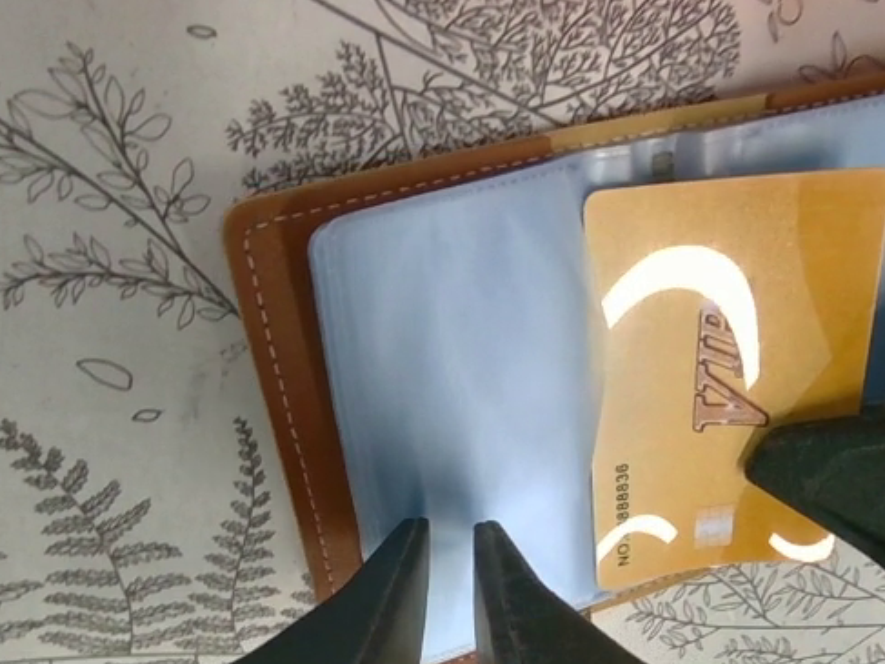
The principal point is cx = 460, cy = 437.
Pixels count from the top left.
where's the tan-orange credit card relative to the fingertips? xyz in metres, axes x right, y forward, z up
=> (0.053, -0.006, 0.051)
